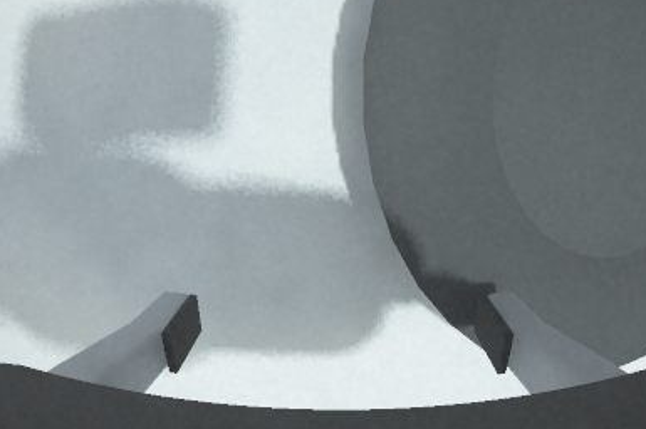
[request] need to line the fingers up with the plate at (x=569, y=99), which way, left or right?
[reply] right
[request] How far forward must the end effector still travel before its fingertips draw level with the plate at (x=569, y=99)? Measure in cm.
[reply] 1.8 centimetres
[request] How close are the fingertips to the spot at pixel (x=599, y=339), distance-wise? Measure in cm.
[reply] 9.5 centimetres
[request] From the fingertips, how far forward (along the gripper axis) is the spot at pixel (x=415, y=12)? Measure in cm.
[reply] 0.8 centimetres
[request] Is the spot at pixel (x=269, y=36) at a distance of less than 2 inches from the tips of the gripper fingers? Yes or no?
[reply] no
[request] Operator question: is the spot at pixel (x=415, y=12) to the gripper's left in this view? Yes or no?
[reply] no
